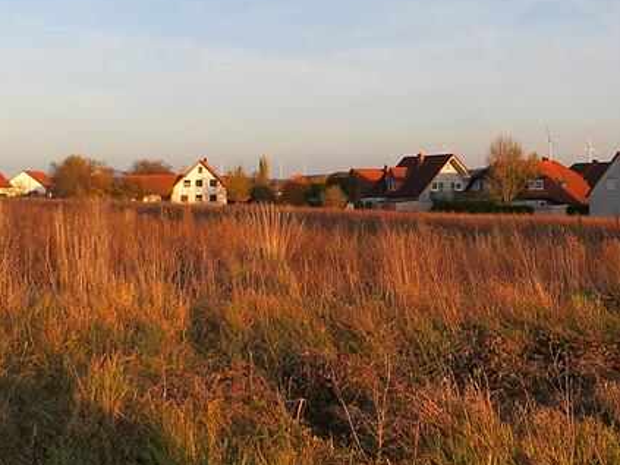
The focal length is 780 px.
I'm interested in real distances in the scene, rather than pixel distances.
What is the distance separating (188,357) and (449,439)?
2786mm

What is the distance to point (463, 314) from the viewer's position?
329 inches

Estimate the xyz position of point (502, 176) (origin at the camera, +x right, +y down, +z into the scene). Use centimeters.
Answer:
(1823, -529, 7263)

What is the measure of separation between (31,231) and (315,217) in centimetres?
1515

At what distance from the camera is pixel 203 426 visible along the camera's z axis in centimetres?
521

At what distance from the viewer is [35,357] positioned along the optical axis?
6.43 m

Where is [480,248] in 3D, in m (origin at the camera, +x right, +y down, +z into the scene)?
(2.98, 0.29, 13.47)

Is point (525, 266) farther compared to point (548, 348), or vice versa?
point (525, 266)

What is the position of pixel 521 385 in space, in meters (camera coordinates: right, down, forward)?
(1.76, 1.28, 6.39)

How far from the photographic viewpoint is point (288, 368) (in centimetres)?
672

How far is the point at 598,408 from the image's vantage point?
5.54 meters

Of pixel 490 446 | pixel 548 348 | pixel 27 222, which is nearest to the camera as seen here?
pixel 490 446

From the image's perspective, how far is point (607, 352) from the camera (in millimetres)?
6952

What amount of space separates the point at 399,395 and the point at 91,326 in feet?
9.95

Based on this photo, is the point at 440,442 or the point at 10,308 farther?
the point at 10,308

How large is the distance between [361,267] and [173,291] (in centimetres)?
410

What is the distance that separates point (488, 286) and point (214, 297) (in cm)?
334

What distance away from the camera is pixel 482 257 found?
12781mm

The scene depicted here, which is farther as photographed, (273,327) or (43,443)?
(273,327)

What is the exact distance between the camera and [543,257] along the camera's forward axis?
1276cm

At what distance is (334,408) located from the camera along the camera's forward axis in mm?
5735

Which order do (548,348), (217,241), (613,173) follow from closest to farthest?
(548,348)
(217,241)
(613,173)

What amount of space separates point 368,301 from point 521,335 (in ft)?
5.97
